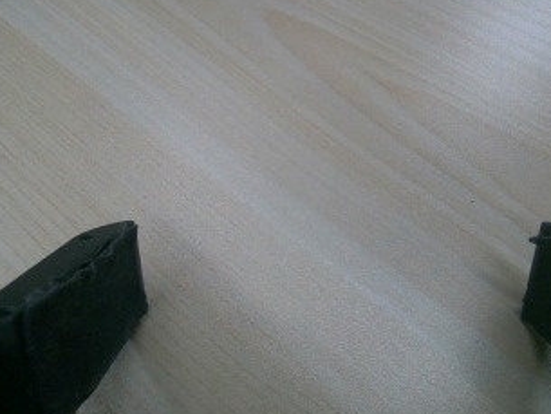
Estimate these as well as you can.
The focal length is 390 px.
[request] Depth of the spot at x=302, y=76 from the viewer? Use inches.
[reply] 5.4 in
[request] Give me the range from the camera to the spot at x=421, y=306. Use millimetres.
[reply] 101 mm
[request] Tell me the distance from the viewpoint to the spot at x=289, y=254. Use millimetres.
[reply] 109 mm
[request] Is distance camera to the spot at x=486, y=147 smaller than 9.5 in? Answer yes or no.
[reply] Yes
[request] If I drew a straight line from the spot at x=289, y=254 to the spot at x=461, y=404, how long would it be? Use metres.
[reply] 0.056 m
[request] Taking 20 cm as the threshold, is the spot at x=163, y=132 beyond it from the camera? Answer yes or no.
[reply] No
